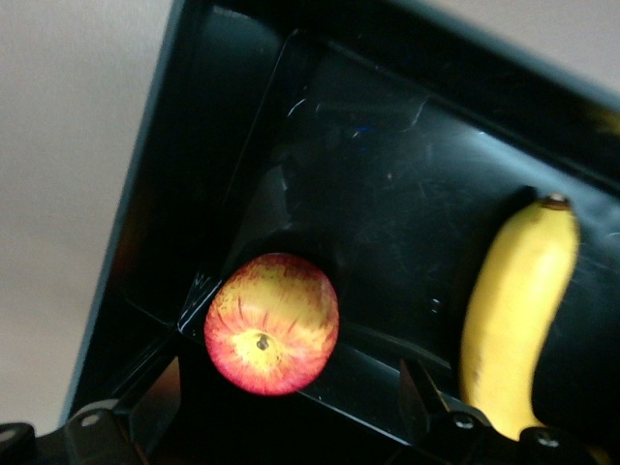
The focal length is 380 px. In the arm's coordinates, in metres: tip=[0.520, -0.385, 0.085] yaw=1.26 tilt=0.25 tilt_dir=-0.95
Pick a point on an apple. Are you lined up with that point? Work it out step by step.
Apple: pixel (272, 322)
Where the gripper would land: (299, 347)
Gap right in the picture ≈ -0.013 m
Gap up in the picture ≈ 0.014 m
Picture right, in the arm's axes = (cos(yaw), sin(yaw)) = (cos(1.26), sin(1.26)) = (0.306, 0.952)
Picture up, in the arm's axes = (-sin(yaw), cos(yaw)) = (-0.952, 0.306)
Move = gap right × picture right + gap up × picture up = -0.013 × (0.306, 0.952) + 0.014 × (-0.952, 0.306) = (-0.017, -0.008) m
Goal = tip + move = (0.520, -0.385) + (-0.017, -0.008) = (0.503, -0.393) m
Distance to move = √((-0.017)² + (-0.008)²) = 0.019 m
Lined up (within 0.02 m)? 0.019 < 0.02, so yes
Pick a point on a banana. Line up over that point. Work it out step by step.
Banana: pixel (524, 278)
Where the gripper would land: (299, 347)
Gap right in the picture ≈ 0.110 m
Gap up in the picture ≈ 0.030 m
Picture right, in the arm's axes = (cos(yaw), sin(yaw)) = (cos(1.26), sin(1.26)) = (0.306, 0.952)
Picture up, in the arm's axes = (-sin(yaw), cos(yaw)) = (-0.952, 0.306)
Move = gap right × picture right + gap up × picture up = 0.110 × (0.306, 0.952) + 0.030 × (-0.952, 0.306) = (0.005, 0.114) m
Goal = tip + move = (0.520, -0.385) + (0.005, 0.114) = (0.525, -0.271) m
Distance to move = √(0.005² + 0.114²) = 0.114 m
Lined up before the move (within 0.02 m)? 0.114 ≥ 0.02, so no
